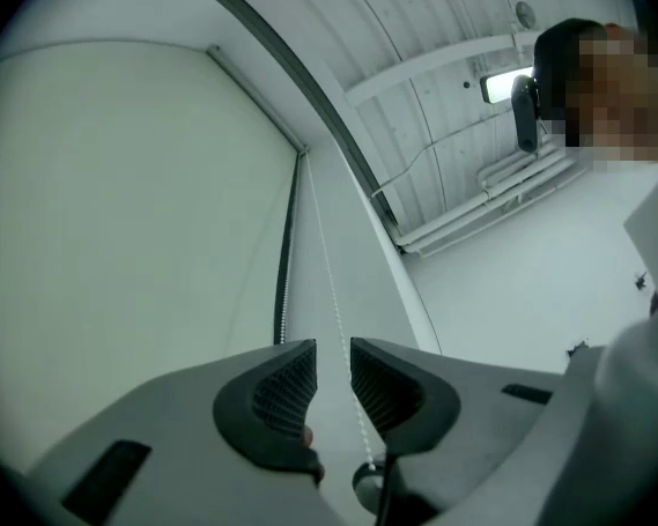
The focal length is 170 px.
In camera coordinates, the surface at (293,165) has a depth of 29.8 in.
The Euclidean distance from the surface at (234,242) to the surface at (481,279) measures 69.0 in.
In camera coordinates, the surface at (445,120) has a depth of 40.0 in.
From where the picture was taken, the surface at (487,313) is about 41.1 in away.
From the surface at (279,287) to the surface at (374,291) it is 8.7 in.
